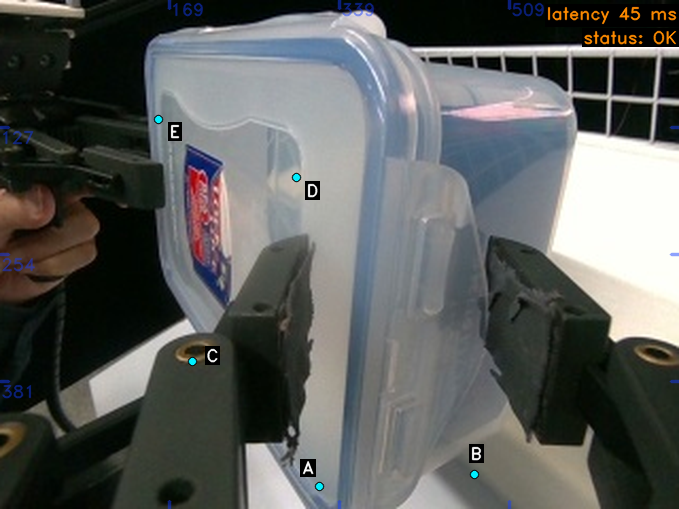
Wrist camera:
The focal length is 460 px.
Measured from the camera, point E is 9 inches away.
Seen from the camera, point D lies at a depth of 5 inches.
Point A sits 5 inches from the camera.
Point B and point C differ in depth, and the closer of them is point C.
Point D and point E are 6 inches apart.
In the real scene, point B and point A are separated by 10 inches, point to point.
